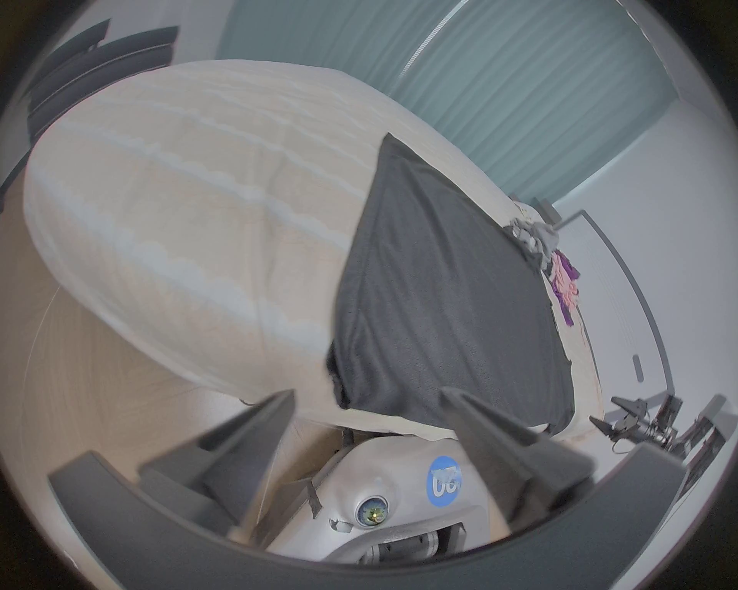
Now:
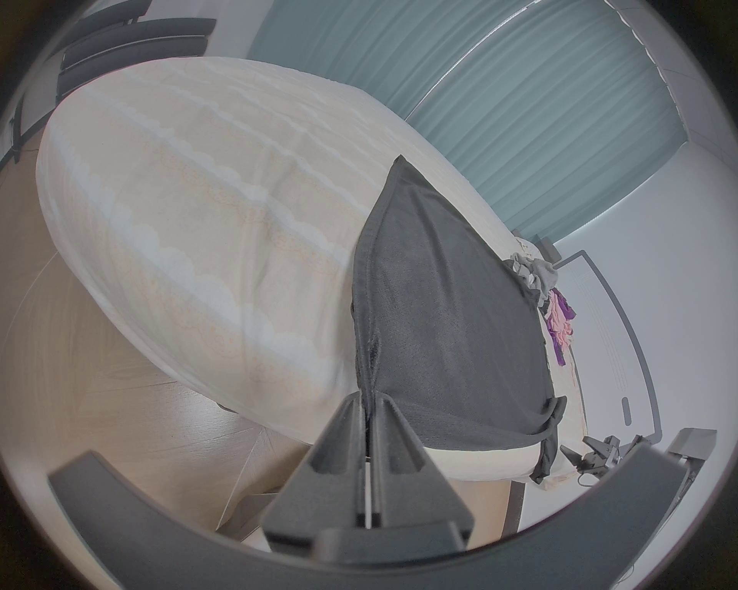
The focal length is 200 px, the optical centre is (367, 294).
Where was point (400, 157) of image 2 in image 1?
[388, 135]
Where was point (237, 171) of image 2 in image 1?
[230, 174]
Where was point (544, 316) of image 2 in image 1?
[549, 278]
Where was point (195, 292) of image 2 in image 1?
[210, 296]
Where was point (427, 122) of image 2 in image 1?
[410, 94]
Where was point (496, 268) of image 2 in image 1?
[495, 235]
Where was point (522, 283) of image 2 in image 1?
[524, 247]
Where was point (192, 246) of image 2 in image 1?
[199, 252]
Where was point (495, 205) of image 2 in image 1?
[490, 171]
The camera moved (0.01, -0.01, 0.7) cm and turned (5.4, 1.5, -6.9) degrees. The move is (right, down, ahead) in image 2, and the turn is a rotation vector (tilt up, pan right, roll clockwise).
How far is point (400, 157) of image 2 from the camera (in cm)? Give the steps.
Match in image 1: (388, 135)
Lens distortion: too large to triangulate
Estimated depth: about 33.2 cm
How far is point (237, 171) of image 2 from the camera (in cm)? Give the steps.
Match in image 1: (230, 174)
Lens distortion: too large to triangulate
Estimated depth: about 12.6 cm
